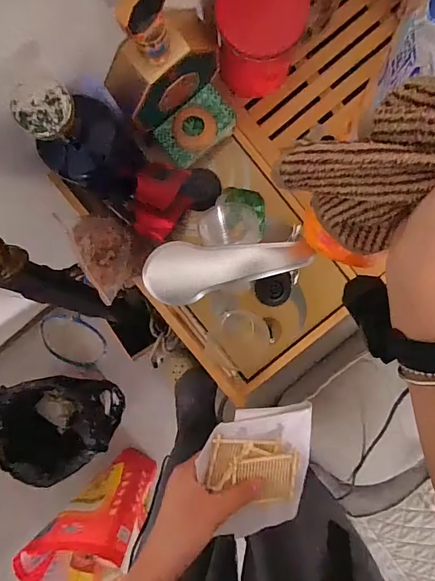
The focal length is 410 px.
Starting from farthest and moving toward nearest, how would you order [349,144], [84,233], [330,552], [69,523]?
1. [69,523]
2. [330,552]
3. [84,233]
4. [349,144]

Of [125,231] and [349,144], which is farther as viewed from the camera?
[125,231]

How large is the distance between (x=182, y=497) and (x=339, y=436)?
0.408 metres

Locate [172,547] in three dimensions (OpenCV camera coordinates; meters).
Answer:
(-0.038, 0.218, 0.356)

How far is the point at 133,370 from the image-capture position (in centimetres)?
121.2

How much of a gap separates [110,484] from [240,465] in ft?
3.127

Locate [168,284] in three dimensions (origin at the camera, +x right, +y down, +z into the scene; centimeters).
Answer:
(-4.4, -0.5, 37.1)

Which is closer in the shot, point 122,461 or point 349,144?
point 349,144

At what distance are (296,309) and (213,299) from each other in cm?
11.8

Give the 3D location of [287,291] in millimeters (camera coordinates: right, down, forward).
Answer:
(97, 2, 567)

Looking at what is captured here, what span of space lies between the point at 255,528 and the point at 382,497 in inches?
20.22

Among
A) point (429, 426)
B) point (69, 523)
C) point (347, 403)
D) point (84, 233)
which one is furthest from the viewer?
point (69, 523)

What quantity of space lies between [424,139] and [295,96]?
39.2 cm

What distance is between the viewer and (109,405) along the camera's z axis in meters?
1.127

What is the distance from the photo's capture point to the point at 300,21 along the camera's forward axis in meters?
0.451

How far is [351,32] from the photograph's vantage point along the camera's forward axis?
0.555 meters

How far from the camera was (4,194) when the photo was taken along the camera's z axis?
1.658ft

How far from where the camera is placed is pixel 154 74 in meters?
0.418

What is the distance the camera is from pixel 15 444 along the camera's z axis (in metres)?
1.154

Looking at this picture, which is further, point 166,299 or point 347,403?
point 347,403

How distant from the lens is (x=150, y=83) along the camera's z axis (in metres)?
0.420

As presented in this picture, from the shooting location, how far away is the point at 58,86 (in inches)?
13.31

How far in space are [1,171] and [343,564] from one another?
25.29 inches
